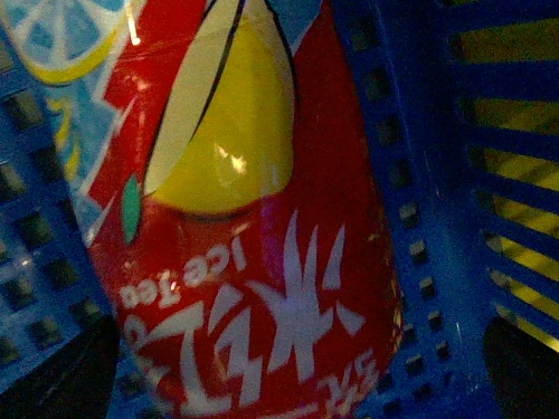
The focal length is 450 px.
Need depth of point 398,313 from the camera. Measure in mm. Roughly is fine. Say it as you would aloud.
Eighty-five millimetres.

Need depth of the ice tea bottle located at 250,295 from the camera. Measure in mm. Roughly is fine. Say it as you would aloud.
Sixty-nine millimetres.

Need depth of point 125,134 from the camera. Measure in mm. Roughly is fine. Say it as you would aloud.
Sixty-six millimetres.

Need depth of point 219,336 from the camera. Measure in mm. Roughly is fine. Say it as you would aloud.
Seventy millimetres.

